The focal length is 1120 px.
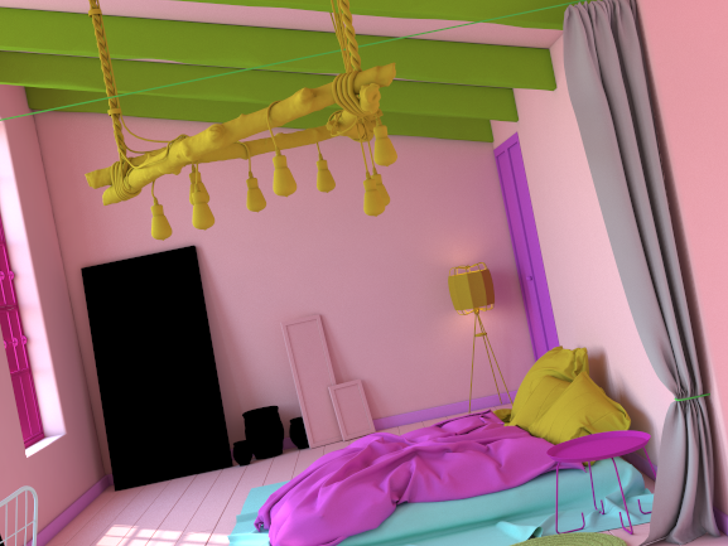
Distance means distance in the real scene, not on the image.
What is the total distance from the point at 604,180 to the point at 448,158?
234 inches

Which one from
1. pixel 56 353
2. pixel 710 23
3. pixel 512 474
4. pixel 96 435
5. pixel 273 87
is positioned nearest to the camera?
pixel 710 23

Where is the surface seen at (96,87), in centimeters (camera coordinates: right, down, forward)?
(-224, -156, 950)

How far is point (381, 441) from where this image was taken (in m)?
7.84

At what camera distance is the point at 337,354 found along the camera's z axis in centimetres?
1141

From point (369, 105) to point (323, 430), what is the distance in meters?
7.00

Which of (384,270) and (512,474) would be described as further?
(384,270)

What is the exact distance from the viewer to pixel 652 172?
543cm

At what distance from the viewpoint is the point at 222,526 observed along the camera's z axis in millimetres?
8401

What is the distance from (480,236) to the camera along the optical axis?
1141 centimetres

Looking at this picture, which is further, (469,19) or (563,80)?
(563,80)

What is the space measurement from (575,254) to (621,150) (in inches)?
109

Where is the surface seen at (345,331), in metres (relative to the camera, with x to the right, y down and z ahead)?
(-0.19, 0.59, 11.41)

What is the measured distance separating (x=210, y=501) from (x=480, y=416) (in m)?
2.56

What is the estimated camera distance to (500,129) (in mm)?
10690

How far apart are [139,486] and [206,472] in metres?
0.65

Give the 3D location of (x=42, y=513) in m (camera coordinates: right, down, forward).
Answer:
(-2.60, 1.95, 9.24)

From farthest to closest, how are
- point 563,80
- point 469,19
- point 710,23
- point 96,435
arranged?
1. point 96,435
2. point 563,80
3. point 469,19
4. point 710,23

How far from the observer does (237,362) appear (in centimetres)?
1141

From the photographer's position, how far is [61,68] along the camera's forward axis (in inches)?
374

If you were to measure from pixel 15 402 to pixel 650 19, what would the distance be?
6.05 meters

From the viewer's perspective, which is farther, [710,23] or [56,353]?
[56,353]

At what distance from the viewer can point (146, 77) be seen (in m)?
9.50
